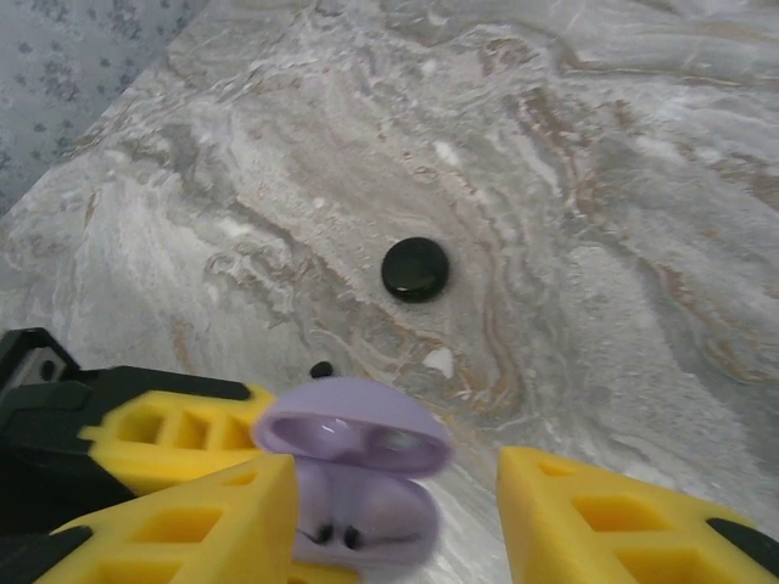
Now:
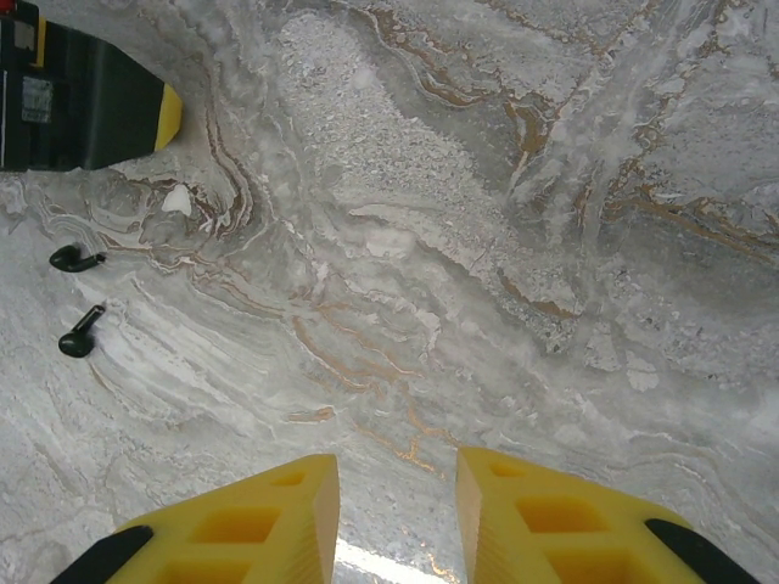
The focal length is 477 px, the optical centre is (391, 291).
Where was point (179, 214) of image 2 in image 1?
[439, 374]
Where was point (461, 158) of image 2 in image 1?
[736, 428]
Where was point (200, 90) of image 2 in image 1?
[483, 274]
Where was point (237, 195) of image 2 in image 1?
[501, 378]
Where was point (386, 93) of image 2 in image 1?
[665, 341]
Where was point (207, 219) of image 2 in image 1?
[466, 389]
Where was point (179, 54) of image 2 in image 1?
[469, 237]
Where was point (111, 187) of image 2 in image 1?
[377, 325]
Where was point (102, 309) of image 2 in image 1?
hidden
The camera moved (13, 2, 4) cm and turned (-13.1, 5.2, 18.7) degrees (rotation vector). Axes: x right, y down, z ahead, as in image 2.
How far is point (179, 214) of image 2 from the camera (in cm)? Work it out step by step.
Match in image 1: (439, 374)
Lens distortion: small
With the camera's turn undone = (439, 374) rotated by (13.1, -5.2, -18.7) degrees = (402, 253)
Shift in x = 402 - 179 = 223 px
Pixels from centre = 402 - 391 = 11 px
Depth = (focal length × move right - pixels from centre × move ahead) / shift = (477 × 13 - 11 × 4) / 223 = (6201 - 44) / 223 = 6157 / 223 = 27.6 cm
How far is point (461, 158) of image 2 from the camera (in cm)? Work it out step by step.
Match in image 1: (736, 428)
Lens distortion: small
With the camera's turn undone = (736, 428) rotated by (13.1, -5.2, -18.7) degrees = (677, 211)
Shift in x = 677 - 461 = 216 px
Pixels from centre = 677 - 391 = 286 px
Depth = (focal length × move right - pixels from centre × move ahead) / shift = (477 × 13 - 286 × 4) / 216 = (6201 - 1144) / 216 = 5057 / 216 = 23.4 cm
